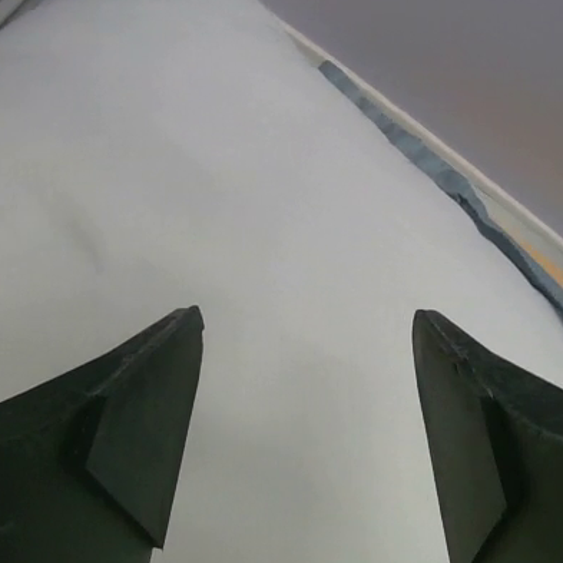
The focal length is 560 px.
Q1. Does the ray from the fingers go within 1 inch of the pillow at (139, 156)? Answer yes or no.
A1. no

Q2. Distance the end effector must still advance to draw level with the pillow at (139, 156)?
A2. 9 centimeters

